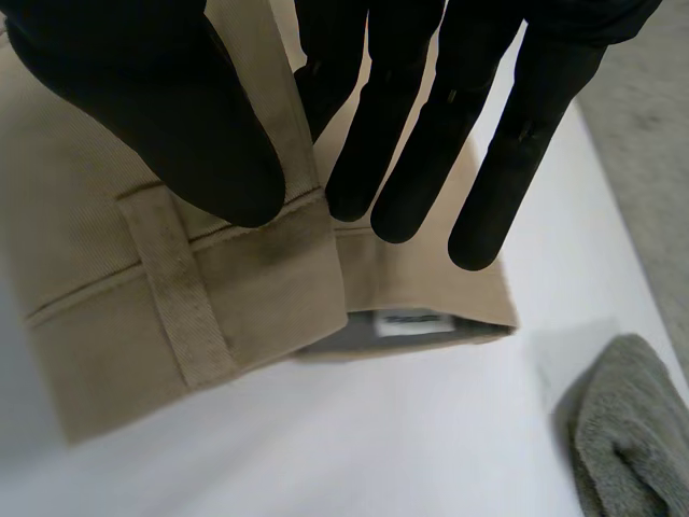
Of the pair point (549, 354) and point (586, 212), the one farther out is point (586, 212).
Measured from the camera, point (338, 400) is 0.212 m away.
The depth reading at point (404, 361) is 0.244 m.
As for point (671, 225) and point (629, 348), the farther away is point (671, 225).
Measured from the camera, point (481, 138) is 0.396 m away.
